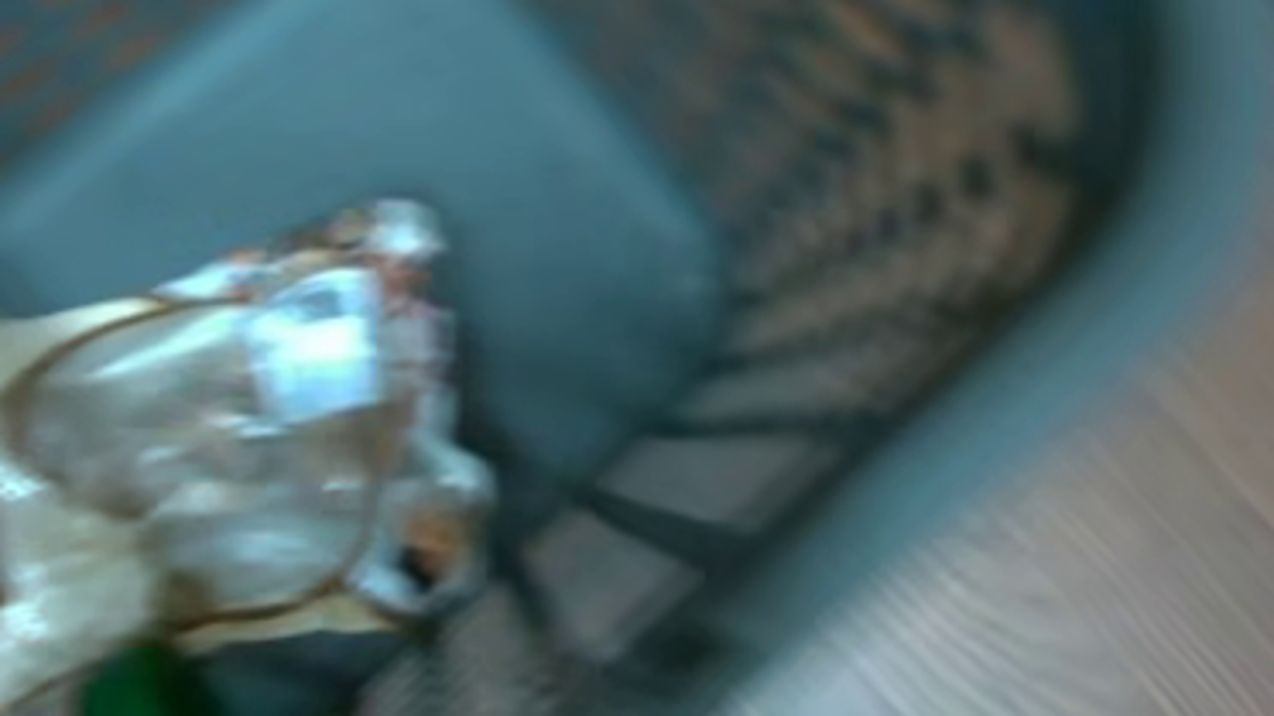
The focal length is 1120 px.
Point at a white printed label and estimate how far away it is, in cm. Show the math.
Location: (316, 358)
Edge pixels: (314, 277), (324, 417)
Apparent size = sqrt((324 - 314)**2 + (417 - 277)**2) = 140 px
True size ~ 4.9 cm
Distance from the camera = focal length * true size / apparent size = 1120 * 4.9 / 140 = 39.2 cm
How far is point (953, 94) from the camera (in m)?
0.25
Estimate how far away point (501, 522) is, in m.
0.41
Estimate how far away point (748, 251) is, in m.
0.40
